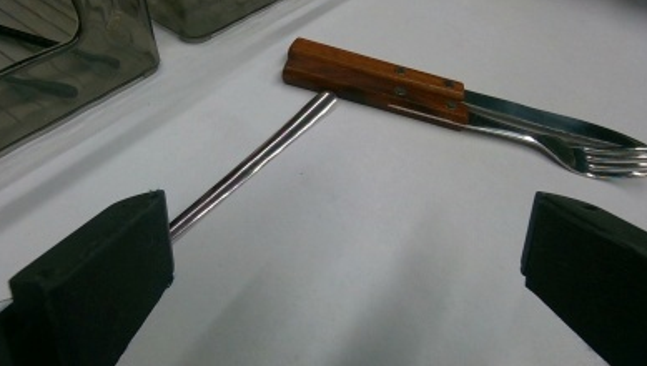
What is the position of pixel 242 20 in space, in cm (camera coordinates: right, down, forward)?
(-5.0, -10.0, 22.0)

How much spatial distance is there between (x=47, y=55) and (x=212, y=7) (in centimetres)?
8.8

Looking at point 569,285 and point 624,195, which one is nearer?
point 569,285

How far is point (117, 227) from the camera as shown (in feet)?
0.222

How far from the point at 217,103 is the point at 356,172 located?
75 mm

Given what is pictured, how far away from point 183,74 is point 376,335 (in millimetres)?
153

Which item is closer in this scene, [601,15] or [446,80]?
[446,80]

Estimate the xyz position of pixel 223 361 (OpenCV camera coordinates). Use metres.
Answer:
(-0.030, 0.053, 0.107)

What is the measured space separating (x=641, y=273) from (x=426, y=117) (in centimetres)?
13.1

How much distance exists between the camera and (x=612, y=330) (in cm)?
6.7

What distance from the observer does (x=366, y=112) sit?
0.185 metres

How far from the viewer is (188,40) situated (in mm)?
198

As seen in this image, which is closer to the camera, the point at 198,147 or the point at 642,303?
the point at 642,303

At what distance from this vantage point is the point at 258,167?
0.153 metres

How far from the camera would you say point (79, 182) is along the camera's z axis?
13.6 cm

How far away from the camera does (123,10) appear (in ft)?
0.492

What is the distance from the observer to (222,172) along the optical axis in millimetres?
149

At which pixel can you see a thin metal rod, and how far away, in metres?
[253,162], 0.154 metres
